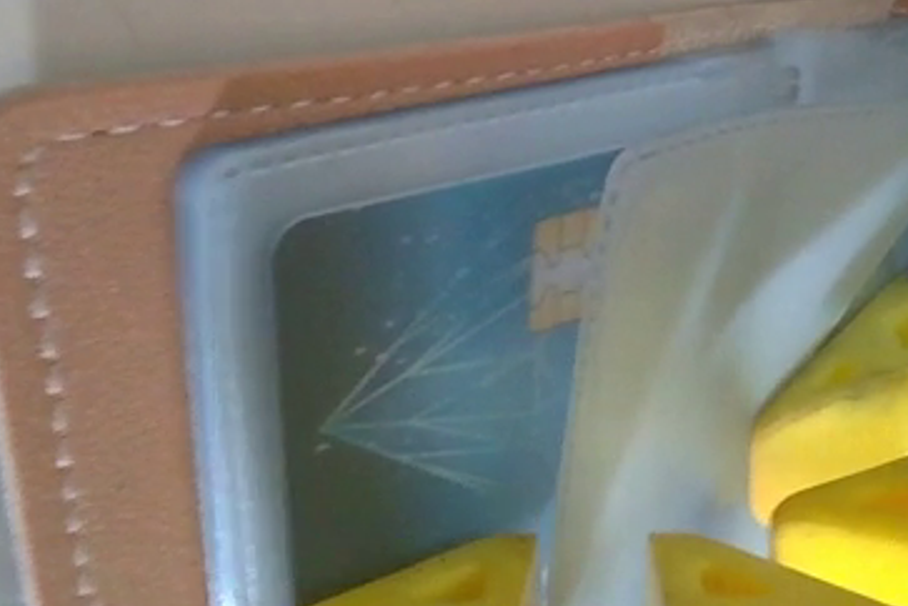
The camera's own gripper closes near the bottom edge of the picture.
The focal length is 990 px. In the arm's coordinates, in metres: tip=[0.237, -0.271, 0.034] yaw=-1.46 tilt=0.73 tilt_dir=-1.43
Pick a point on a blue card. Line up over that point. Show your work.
Blue card: pixel (428, 344)
Spot straight below the gripper: (532, 533)
Gap right in the image ~ -0.010 m
Gap up in the image ~ 0.027 m
Image right, in the arm's axes = (cos(yaw), sin(yaw)) = (cos(-1.46), sin(-1.46)) = (0.111, -0.994)
Image up, in the arm's axes = (-sin(yaw), cos(yaw)) = (0.994, 0.111)
Move = gap right * image right + gap up * image up = -0.010 * (0.111, -0.994) + 0.027 * (0.994, 0.111) = (0.026, 0.013) m
Target = tip + move = (0.237, -0.271) + (0.026, 0.013) = (0.263, -0.258) m
Distance to move = sqrt(0.026**2 + 0.013**2) = 0.029 m
Lined up to begin with (within 0.02 m)? 0.029 >= 0.02, so no
